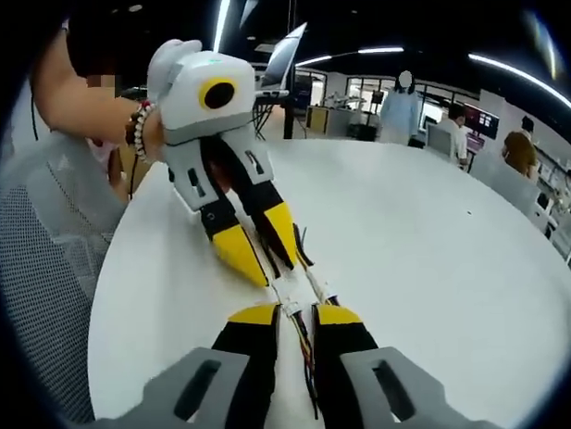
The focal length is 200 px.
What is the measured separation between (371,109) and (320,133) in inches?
74.39

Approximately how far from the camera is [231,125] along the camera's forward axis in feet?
0.48

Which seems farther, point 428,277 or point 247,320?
point 428,277

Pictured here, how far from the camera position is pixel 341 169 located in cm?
38.4

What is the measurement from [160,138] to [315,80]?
6537 mm

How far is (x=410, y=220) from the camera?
237mm

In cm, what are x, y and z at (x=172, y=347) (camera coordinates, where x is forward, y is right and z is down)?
(9.2, -7.7, 8.9)

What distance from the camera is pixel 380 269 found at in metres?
0.16

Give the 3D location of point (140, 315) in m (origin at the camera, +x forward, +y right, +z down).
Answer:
(0.106, -0.114, 0.077)

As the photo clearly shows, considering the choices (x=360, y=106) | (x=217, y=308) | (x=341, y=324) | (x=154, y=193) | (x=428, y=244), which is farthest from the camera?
(x=360, y=106)

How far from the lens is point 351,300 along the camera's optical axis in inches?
5.34

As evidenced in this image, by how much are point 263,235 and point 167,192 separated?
217mm

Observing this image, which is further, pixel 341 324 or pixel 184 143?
pixel 184 143

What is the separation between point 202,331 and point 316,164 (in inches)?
14.28

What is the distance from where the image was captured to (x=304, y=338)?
110 millimetres

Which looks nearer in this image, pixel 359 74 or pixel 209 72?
pixel 209 72

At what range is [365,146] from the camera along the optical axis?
613 mm

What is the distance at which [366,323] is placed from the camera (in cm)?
11.7

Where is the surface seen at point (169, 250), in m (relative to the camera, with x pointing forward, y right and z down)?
(0.169, -0.116, 0.035)

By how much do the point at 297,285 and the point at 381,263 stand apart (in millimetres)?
86

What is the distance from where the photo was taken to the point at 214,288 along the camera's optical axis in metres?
0.14

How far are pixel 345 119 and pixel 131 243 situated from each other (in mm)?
5333

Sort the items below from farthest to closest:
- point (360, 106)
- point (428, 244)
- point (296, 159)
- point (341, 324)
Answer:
point (360, 106)
point (296, 159)
point (428, 244)
point (341, 324)
